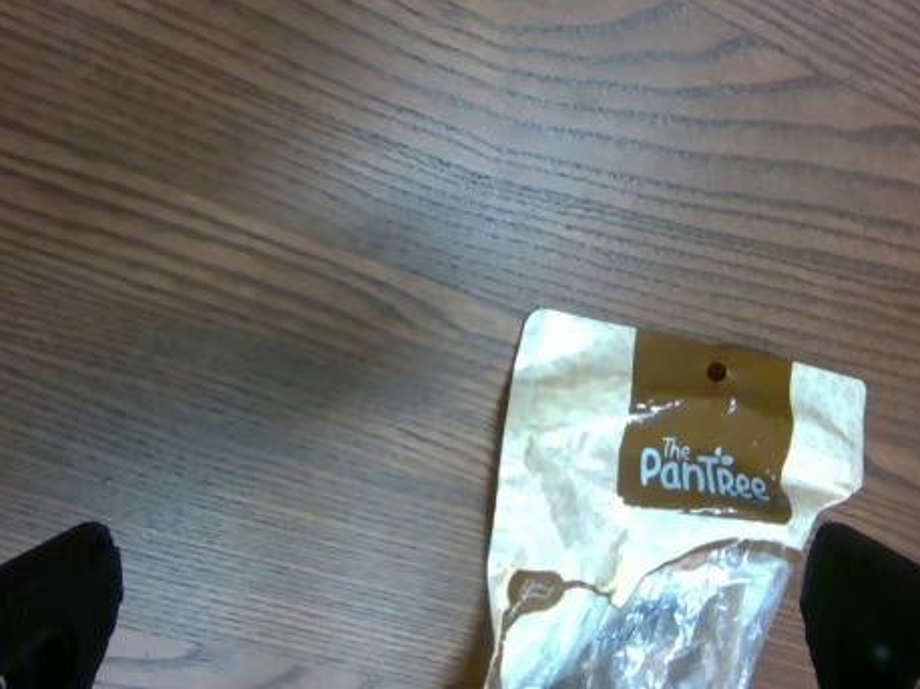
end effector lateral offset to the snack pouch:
9 cm right
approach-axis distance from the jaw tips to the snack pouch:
14 cm
